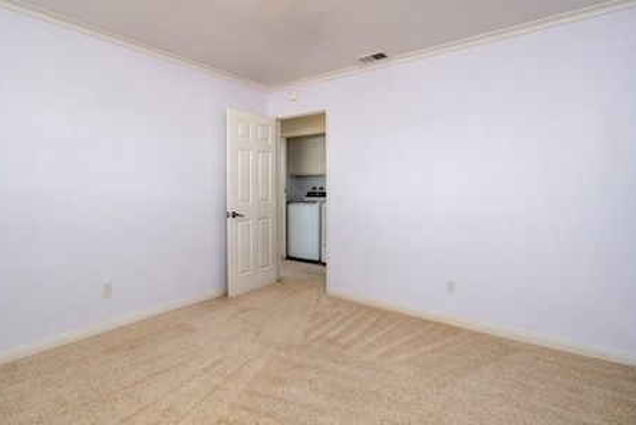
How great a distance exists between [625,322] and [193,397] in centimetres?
285

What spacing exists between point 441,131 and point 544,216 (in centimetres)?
107

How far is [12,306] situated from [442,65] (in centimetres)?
387

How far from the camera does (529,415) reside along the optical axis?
6.10 feet

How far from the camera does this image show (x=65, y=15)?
7.80 feet

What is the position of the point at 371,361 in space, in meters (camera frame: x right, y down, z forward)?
(0.37, 1.03, 2.42)

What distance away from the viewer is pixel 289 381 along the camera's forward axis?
213 centimetres

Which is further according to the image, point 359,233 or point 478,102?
point 359,233

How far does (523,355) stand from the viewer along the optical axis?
2.52 metres

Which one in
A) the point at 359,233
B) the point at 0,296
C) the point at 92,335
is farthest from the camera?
the point at 359,233

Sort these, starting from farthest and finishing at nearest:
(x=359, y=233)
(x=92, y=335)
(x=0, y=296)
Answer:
(x=359, y=233)
(x=92, y=335)
(x=0, y=296)

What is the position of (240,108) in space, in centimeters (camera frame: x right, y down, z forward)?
(-92, -123, 392)

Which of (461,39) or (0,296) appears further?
(461,39)

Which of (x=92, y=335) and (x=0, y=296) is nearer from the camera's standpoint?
(x=0, y=296)

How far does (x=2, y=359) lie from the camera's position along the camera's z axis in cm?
224

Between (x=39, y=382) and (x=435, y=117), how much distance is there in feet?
11.6

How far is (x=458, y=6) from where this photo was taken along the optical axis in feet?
7.69

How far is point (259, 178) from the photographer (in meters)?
4.03

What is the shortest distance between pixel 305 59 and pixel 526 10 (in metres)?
1.82

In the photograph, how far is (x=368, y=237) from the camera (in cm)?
358

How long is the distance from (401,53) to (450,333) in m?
2.53

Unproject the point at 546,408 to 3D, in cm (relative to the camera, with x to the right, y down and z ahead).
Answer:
(124, 106, 192)

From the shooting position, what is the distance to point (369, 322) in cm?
311
